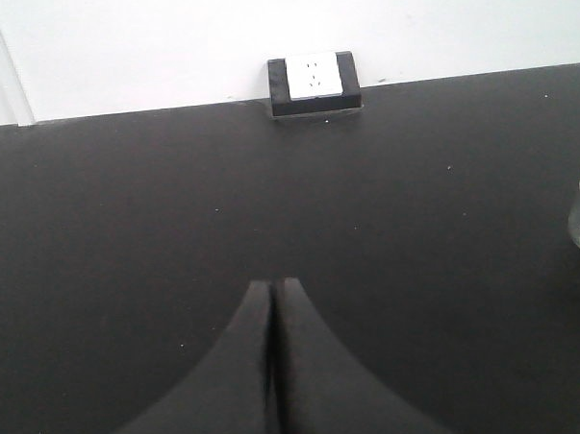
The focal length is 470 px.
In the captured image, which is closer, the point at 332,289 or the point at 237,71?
the point at 332,289

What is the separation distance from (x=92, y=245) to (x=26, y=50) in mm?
436

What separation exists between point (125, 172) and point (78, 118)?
24.4 cm

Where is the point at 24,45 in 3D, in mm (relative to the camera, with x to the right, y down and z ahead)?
(-429, -277, 742)

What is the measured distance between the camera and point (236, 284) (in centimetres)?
44.9

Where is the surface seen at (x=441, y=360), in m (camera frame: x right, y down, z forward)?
(0.114, 0.108, 0.369)

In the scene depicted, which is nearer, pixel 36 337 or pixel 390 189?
pixel 36 337

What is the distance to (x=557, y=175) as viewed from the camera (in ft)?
1.856

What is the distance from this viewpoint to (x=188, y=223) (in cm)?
53.7

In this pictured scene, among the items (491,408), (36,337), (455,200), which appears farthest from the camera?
(455,200)

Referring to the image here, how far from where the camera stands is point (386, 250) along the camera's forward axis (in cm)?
47.6

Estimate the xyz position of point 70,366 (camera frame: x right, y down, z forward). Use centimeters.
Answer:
(-17.6, 12.0, 38.4)

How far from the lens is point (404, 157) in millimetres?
624

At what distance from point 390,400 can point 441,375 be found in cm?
31.7

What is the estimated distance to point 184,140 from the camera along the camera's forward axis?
28.21 inches

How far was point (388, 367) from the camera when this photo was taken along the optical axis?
36.7cm

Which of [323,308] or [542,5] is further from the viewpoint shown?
[542,5]

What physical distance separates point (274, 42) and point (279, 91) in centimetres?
9.3

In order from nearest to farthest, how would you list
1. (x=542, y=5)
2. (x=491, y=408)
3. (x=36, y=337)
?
(x=491, y=408) < (x=36, y=337) < (x=542, y=5)

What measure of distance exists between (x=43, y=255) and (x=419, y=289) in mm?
388

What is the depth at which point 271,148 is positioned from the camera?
0.676 meters

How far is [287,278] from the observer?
1.483 feet

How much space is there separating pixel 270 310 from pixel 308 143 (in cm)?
59.4
